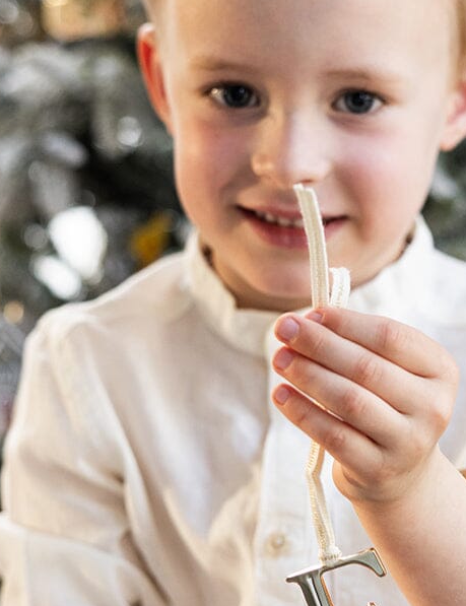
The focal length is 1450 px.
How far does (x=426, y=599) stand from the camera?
2.29 ft

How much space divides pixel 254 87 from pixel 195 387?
218mm

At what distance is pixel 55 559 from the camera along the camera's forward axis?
915 millimetres

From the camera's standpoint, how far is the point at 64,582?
0.91 m

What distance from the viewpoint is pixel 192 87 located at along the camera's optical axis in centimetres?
82

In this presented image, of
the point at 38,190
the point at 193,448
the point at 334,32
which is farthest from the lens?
the point at 38,190

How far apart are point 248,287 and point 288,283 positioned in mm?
83

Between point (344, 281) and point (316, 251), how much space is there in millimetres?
22

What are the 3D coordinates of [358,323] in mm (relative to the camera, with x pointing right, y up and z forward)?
(55, -9, 635)

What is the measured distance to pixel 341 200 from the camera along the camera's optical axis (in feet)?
2.67

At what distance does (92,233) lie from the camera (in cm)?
254

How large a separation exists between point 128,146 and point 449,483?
0.78 metres

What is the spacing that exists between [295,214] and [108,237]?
0.63 meters

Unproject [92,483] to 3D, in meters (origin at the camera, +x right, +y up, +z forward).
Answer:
(-0.09, -0.11, 0.92)

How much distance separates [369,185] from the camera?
0.81 meters

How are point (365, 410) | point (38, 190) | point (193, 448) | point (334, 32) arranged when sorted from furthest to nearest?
point (38, 190)
point (193, 448)
point (334, 32)
point (365, 410)

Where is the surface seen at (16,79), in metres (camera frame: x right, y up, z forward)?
(-0.20, 0.21, 1.35)

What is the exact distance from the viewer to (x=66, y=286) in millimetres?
1583

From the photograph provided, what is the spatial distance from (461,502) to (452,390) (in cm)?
7

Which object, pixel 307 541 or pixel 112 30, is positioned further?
pixel 112 30

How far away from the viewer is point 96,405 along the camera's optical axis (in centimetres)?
92

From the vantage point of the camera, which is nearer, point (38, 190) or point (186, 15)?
point (186, 15)

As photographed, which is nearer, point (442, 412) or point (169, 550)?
point (442, 412)
